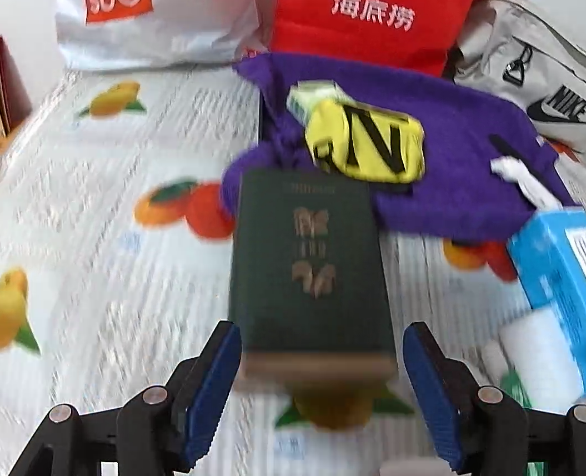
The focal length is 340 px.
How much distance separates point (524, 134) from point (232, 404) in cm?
42.6

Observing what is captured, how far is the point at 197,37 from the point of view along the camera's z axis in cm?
31.3

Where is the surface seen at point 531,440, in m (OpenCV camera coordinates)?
(0.055, 0.048, 0.055)

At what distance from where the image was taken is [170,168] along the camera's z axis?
0.27 meters

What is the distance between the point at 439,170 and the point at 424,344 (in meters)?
0.25

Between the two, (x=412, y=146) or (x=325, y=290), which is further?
(x=412, y=146)

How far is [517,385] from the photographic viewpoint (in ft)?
0.60

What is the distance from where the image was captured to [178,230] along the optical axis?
0.24 m

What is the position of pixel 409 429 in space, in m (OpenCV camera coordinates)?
(0.070, 0.119, 0.179)

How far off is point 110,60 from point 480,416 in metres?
0.44

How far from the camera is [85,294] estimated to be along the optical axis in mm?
198

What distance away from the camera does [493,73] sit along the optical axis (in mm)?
363

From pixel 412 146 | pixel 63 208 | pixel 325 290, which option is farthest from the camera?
pixel 412 146

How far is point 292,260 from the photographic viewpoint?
0.539ft

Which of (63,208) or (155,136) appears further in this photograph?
(155,136)

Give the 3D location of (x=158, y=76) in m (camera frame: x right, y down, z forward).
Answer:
(-0.157, -0.182, 0.338)

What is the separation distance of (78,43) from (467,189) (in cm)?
46.5

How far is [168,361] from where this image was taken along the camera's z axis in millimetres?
185

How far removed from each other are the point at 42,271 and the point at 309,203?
0.20m

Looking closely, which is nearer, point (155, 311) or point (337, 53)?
point (155, 311)

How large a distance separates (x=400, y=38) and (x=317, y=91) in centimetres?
15.6

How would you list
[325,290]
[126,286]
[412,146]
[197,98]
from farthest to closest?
[197,98] → [412,146] → [126,286] → [325,290]

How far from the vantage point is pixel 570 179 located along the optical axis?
366 mm
